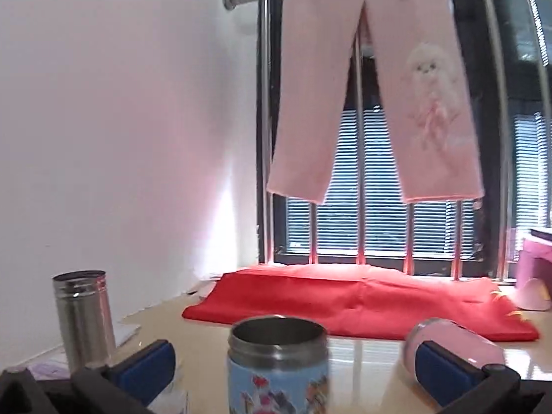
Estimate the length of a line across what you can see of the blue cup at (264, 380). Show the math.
Actual size: about 7.4 cm
Edge pixels: (228, 380), (327, 380)
Apparent size = 327 - 228 = 99 px
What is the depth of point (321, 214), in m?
1.047
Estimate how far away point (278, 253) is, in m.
1.133
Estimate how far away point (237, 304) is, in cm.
73.5
